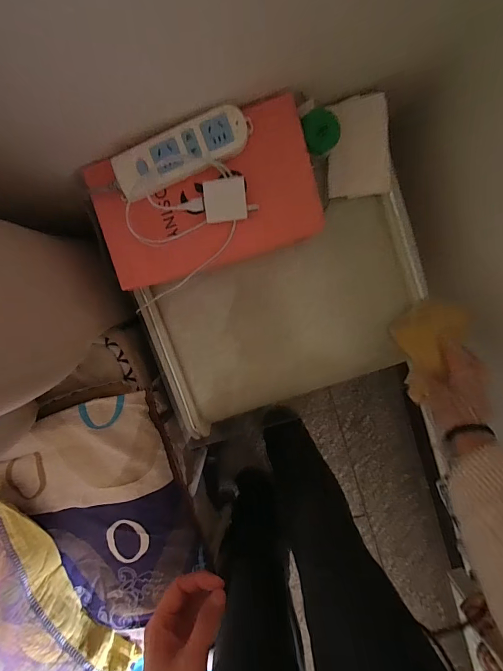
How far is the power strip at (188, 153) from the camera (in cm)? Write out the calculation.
Opposite edges: (116, 181), (247, 120)
Physical size ≈ 18.1 cm
Apparent size = sqrt((247 - 116)^2 + (181 - 120)^2) = 145 px
Focal length ≈ 350 px
Distance = focal length * physical size / apparent size = 350 * 18.1 / 145 = 43.7 cm
